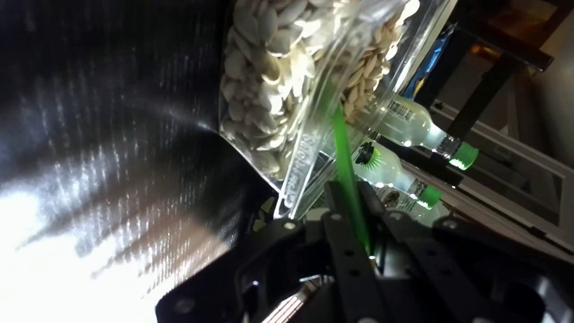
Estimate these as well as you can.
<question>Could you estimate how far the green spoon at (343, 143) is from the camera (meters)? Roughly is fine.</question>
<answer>~0.17m.</answer>
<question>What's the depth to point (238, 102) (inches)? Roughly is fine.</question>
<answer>~7in.</answer>
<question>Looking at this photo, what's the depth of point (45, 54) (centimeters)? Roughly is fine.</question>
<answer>~10cm.</answer>
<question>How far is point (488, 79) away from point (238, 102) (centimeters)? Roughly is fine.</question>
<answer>~90cm.</answer>
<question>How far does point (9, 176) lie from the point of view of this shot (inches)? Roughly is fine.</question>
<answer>~4in.</answer>
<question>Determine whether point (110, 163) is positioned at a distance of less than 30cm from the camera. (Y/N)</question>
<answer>Y.</answer>
